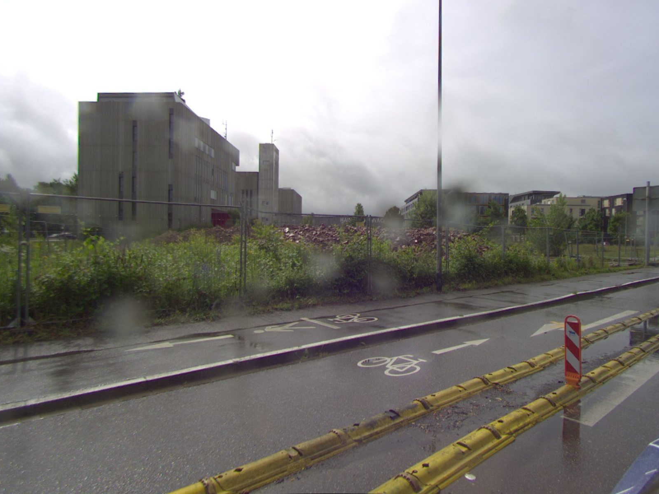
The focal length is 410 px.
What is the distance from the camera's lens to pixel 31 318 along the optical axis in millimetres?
6189

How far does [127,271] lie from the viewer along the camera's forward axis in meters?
7.08

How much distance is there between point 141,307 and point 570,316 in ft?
27.7

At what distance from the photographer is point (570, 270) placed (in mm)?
17767

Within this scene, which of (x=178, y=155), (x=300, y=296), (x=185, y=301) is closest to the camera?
(x=185, y=301)

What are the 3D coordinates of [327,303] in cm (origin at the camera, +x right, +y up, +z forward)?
(-5, -118, 888)

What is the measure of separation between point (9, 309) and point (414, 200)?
5793 centimetres

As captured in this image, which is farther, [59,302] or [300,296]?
[300,296]

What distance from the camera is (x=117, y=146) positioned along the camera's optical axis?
7057 centimetres

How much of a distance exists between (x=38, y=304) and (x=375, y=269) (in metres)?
7.05

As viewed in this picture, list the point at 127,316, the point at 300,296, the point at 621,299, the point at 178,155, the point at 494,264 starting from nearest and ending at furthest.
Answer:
the point at 127,316 → the point at 300,296 → the point at 621,299 → the point at 494,264 → the point at 178,155

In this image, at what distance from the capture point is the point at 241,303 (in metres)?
7.88

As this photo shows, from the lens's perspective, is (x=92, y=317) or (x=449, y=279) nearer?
(x=92, y=317)

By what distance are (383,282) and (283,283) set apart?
293 centimetres

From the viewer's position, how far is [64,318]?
6.21m

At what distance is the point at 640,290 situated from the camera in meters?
13.7

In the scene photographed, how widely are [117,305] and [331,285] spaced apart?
453 cm

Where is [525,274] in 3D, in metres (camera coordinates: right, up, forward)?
(7.49, -1.00, 15.50)

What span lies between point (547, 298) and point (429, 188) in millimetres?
51434

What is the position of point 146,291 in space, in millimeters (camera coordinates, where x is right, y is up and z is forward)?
(-3176, -744, 7147)

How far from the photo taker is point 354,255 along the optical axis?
9915 mm

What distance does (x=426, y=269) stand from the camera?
11.9 m

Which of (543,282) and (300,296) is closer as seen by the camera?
(300,296)
